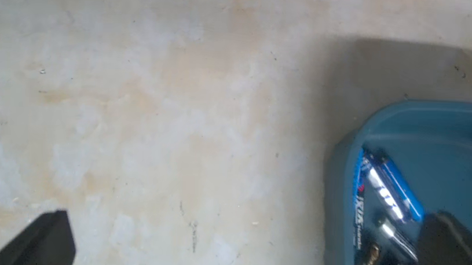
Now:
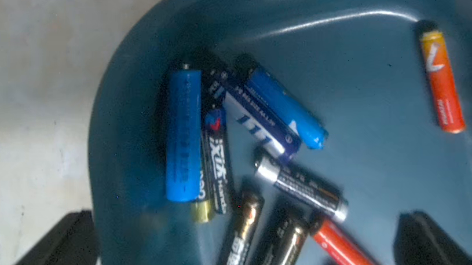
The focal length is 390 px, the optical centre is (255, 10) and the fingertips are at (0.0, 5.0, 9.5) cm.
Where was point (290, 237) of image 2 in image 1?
out of view
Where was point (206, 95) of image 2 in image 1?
[360, 167]
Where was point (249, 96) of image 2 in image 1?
[383, 174]
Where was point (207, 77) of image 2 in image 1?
[363, 156]
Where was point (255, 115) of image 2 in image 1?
[388, 188]
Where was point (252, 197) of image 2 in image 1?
[375, 243]
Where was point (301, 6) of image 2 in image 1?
[418, 129]
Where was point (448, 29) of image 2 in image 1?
out of view
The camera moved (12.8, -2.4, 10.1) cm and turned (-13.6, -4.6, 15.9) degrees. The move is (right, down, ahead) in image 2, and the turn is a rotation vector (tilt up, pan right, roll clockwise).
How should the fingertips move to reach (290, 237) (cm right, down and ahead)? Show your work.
Same point in image 1: out of view, so can't triangulate
Estimated depth ≈ 16.7 cm
Right of the camera ≈ 1.5 cm
Down from the camera ≈ 9.1 cm
From the fingertips = (right, down, depth) - fingertips = (1.5, 9.1, 16.7) - (0.0, 5.0, 9.5) = (1.5, 4.1, 7.2) cm
Would the fingertips close on that exact spot? no
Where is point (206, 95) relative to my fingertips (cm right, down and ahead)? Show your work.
Same point in image 1: (360, 167)
Lens distortion: small
Without the rotation = (360, 167) rotated by (13.6, 4.6, -15.9) degrees = (413, 34)
Parallax in x = 413 - 206 = 207 px
Pixels from centre = 413 - 255 = 158 px
Depth = (focal length × move right - pixels from centre × move ahead) / parallax = (390 × 12.8 - 158 × 10.1) / 207 = (4992 - 1595.8) / 207 = 3396.2 / 207 = 16.4 cm
Right of the camera ≈ -2.1 cm
Down from the camera ≈ 3.3 cm
From the fingertips = (right, down, depth) - fingertips = (-2.1, 3.3, 16.4) - (0.0, 5.0, 9.5) = (-2.1, -1.7, 6.9) cm
Would the fingertips close on that exact spot? no
